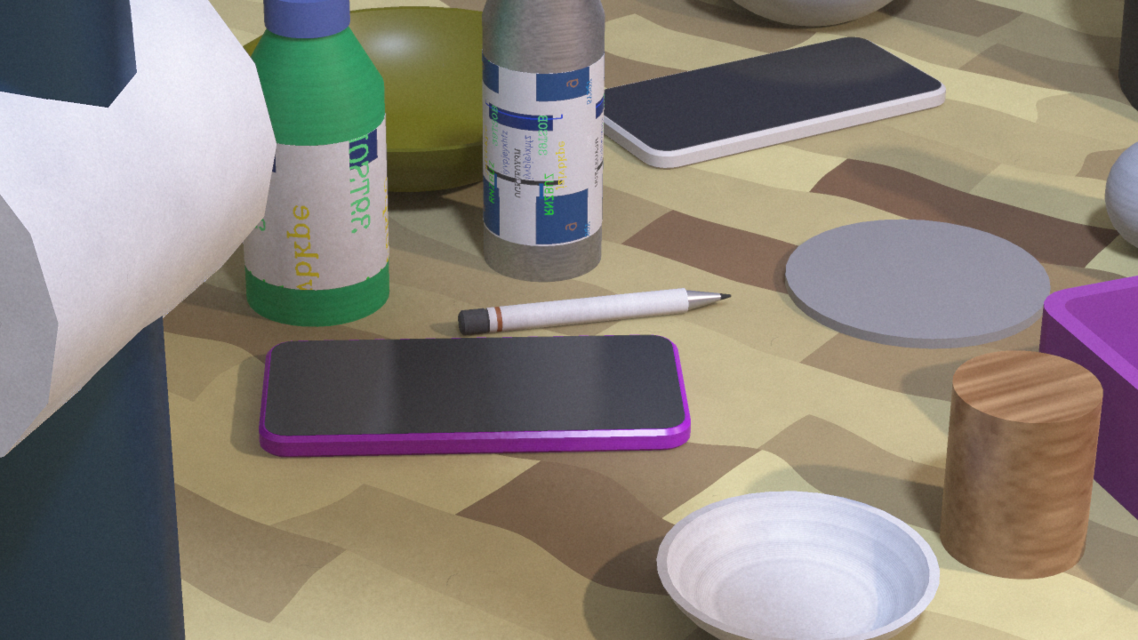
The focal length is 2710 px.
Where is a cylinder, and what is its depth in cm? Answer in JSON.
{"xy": [1020, 464], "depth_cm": 81.6}
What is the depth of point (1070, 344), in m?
0.887
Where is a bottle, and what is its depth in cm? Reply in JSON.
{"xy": [320, 172], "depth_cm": 94.9}
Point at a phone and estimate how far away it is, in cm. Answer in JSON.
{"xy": [473, 396], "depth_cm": 91.6}
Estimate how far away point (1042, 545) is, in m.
0.829
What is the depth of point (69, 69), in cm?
57.5
